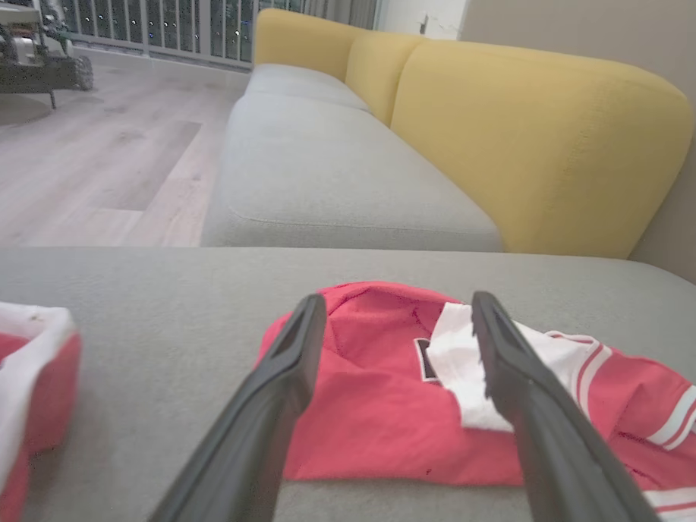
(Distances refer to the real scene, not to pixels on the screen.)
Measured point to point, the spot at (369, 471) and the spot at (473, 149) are 91 centimeters apart.
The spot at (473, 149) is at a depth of 95 centimeters.
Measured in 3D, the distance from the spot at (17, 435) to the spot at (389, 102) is 175 centimeters.
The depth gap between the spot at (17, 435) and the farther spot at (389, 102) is 153 centimeters.
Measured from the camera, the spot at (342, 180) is 73 centimeters away.
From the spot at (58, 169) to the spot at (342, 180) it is 129 centimeters.
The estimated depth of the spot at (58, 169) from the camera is 147 centimeters.
